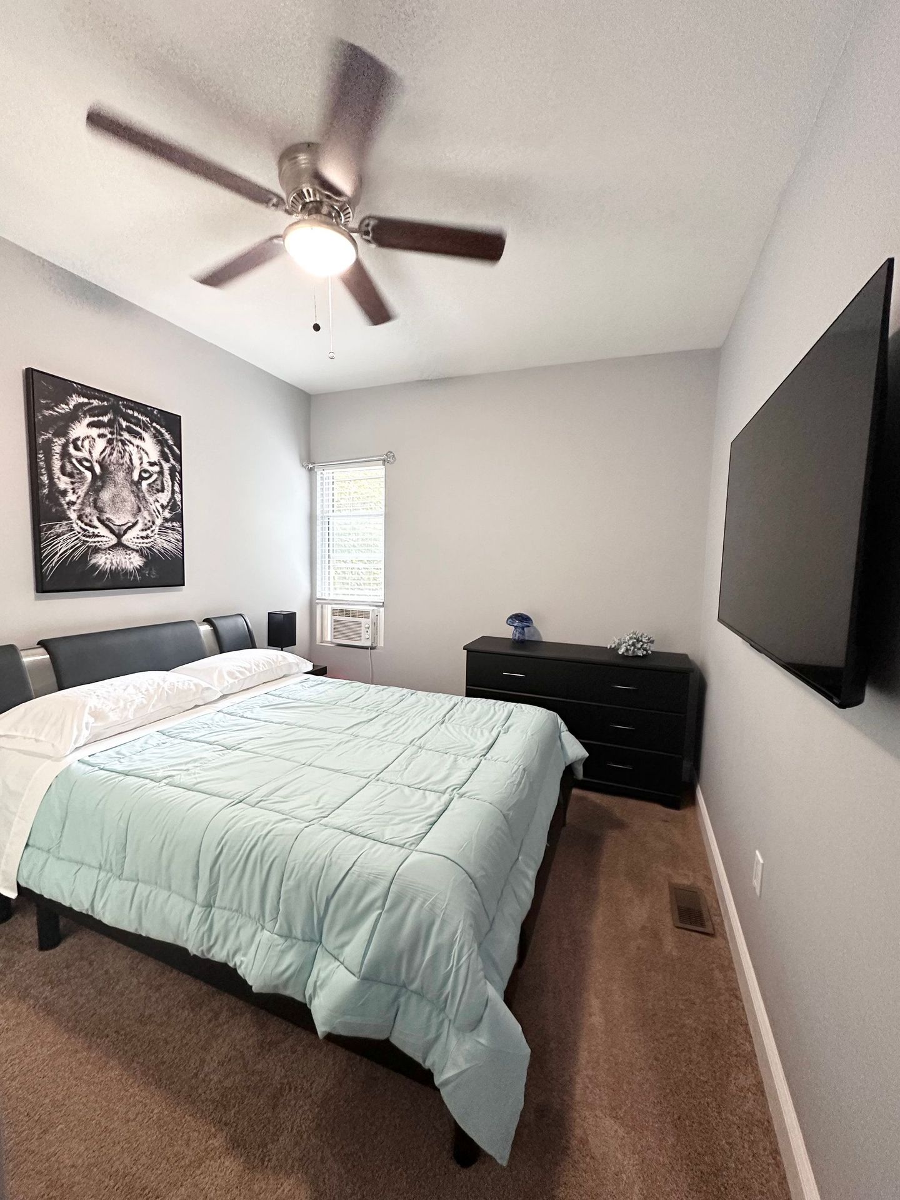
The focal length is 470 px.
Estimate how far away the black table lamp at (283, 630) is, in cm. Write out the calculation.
Edges: (282, 610), (282, 650)
Real size ≈ 29.9 cm
Size in the image = 650 − 610 = 40 px
Depth = focal length × real size / size in the image = 470 × 29.9 / 40 = 351.3 cm
